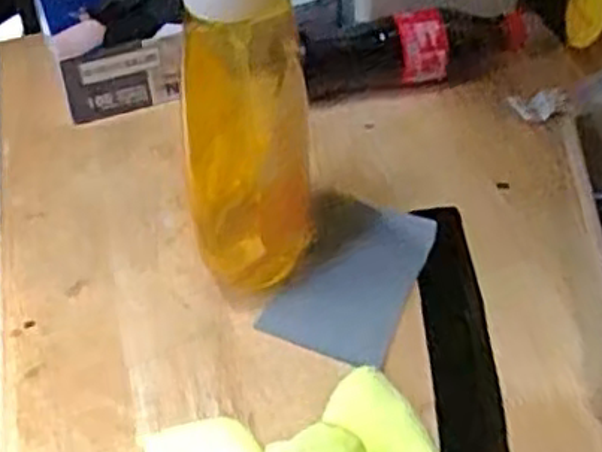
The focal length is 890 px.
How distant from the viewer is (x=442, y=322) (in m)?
0.558

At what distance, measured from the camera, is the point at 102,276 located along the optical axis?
0.558 m

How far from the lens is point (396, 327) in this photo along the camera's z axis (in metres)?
0.516

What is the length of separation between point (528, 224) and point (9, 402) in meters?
0.331

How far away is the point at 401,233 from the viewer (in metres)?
0.570

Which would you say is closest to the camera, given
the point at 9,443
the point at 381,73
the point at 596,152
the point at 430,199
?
the point at 9,443

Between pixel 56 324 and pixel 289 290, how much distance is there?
0.467 feet

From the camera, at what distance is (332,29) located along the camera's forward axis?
0.661 m

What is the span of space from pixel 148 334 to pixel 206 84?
0.502ft

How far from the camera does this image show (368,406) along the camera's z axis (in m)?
0.415

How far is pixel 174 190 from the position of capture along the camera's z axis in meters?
0.599

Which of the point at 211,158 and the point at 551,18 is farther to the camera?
the point at 551,18

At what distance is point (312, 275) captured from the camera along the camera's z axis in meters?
0.556

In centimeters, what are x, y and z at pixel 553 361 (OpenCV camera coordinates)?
(13.7, 7.4, 50.5)

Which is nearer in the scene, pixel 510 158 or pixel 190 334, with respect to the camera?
pixel 190 334

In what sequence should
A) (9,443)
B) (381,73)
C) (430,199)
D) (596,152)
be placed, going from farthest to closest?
1. (381,73)
2. (430,199)
3. (596,152)
4. (9,443)

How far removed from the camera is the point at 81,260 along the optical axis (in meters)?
0.565

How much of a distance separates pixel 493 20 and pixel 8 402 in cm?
43.3

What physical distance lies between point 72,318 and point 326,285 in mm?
155

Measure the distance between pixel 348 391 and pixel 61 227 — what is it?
0.256 meters

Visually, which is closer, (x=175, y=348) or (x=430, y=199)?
(x=175, y=348)

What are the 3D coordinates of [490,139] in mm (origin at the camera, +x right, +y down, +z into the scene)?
(129, -60, 622)

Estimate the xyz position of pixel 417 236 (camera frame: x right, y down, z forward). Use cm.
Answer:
(7.2, 0.6, 56.8)
